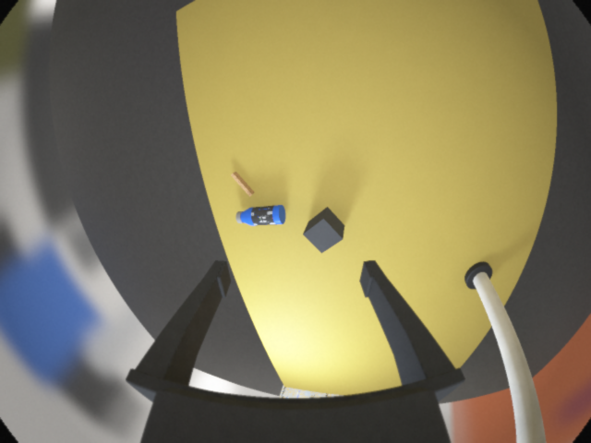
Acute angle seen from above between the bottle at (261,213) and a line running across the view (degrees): 11°
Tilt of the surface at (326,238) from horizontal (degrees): 0°
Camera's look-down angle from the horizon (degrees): 58°
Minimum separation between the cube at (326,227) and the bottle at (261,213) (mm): 53 millimetres
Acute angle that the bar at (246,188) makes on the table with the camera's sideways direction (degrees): 48°
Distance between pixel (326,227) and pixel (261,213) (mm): 153 millimetres
